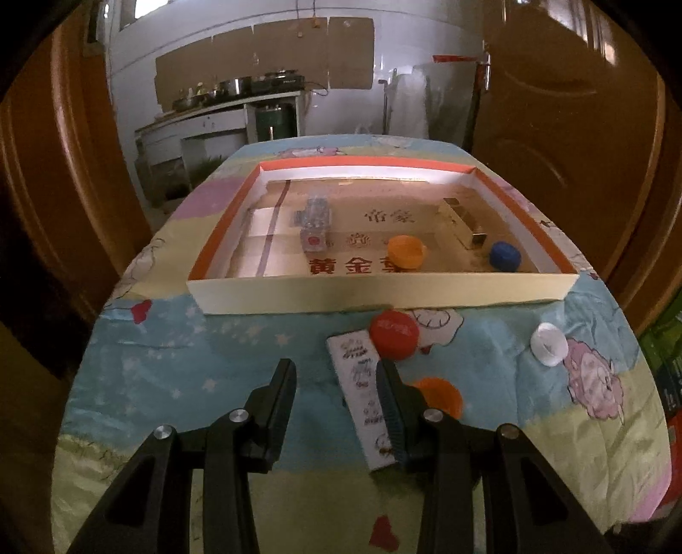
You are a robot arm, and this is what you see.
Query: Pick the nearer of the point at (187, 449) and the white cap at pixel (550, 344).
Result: the point at (187, 449)
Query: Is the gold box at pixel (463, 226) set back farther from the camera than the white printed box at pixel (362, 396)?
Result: yes
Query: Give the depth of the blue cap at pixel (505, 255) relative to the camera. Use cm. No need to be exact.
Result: approximately 19 centimetres
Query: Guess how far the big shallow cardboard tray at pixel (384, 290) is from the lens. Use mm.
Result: approximately 155 millimetres
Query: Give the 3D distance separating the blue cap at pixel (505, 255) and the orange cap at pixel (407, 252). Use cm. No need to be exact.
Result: approximately 9 centimetres
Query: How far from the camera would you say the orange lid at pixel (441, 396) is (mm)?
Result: approximately 117 millimetres
